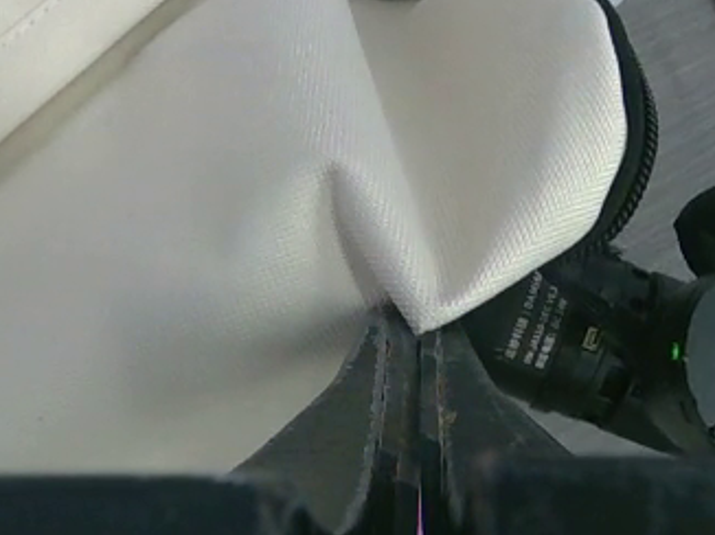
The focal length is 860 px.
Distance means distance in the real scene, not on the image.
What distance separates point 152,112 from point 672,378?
0.14 metres

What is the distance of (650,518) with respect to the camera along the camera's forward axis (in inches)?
1.29

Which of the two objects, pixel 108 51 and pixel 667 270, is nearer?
pixel 108 51

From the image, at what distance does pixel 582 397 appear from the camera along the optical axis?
255mm

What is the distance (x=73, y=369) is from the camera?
19.5cm

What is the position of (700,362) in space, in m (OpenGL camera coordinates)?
(0.078, -0.022, -0.190)

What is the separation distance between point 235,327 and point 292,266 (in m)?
0.02

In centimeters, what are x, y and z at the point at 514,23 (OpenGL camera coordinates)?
(3.0, 4.6, -15.9)

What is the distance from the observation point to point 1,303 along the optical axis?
0.21 metres

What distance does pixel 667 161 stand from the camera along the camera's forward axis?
0.45 metres

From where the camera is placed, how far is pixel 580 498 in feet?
0.11

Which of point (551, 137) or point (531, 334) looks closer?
point (551, 137)

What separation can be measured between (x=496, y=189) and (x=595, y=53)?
1.20 inches

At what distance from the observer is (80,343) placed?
0.19 metres

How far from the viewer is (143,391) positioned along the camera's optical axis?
0.610 ft

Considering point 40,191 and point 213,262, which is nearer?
point 213,262

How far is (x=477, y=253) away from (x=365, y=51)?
2.57 inches
